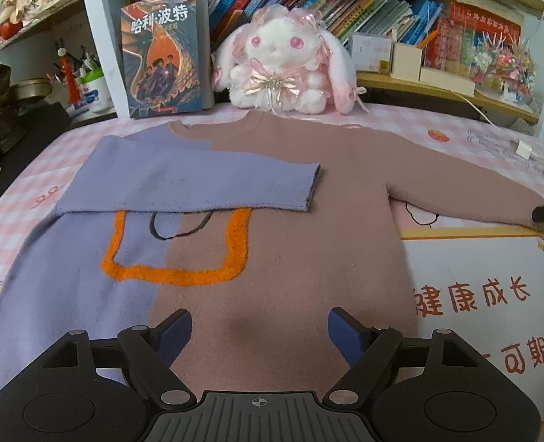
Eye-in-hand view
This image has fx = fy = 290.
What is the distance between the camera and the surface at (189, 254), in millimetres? Approx. 225 millimetres.
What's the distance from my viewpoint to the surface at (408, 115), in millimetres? Approx. 437 millimetres.
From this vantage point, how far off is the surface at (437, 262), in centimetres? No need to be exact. Approx. 22 centimetres.
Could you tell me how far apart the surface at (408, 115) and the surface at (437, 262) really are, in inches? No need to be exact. Approx. 13 inches.
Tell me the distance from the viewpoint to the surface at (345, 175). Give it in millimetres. Approx. 294 millimetres.
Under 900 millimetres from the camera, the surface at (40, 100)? Yes.
